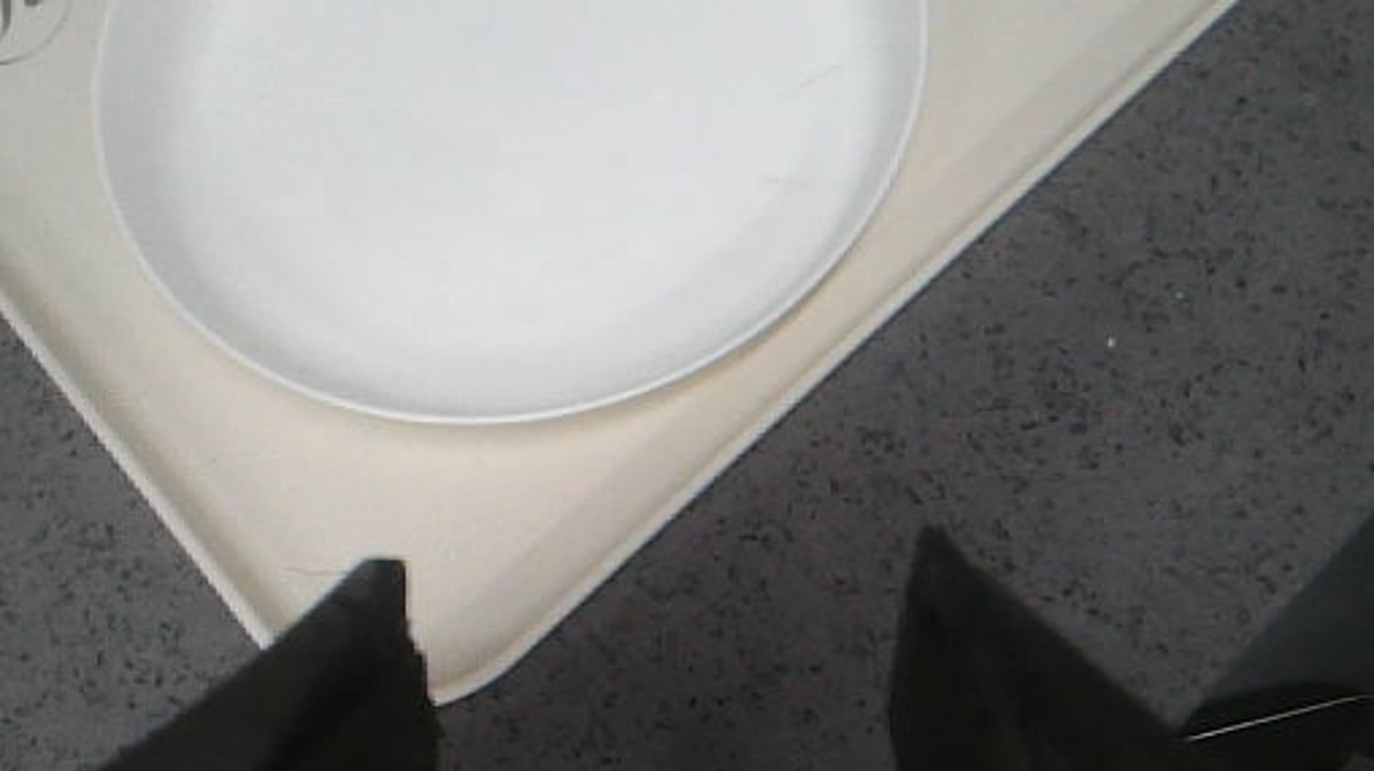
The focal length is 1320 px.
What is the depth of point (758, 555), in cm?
26.8
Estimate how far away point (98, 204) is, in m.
0.311
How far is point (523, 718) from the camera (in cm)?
25.9
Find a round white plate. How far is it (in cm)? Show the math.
Pixel: (512, 71)
Edge pixels: (96, 91), (918, 91)
Apparent span = 918 − 96 = 822 px
Real span ≈ 18.3 cm
Depth = focal length × real span / apparent span = 1320 × 18.3 / 822 = 29.4 cm
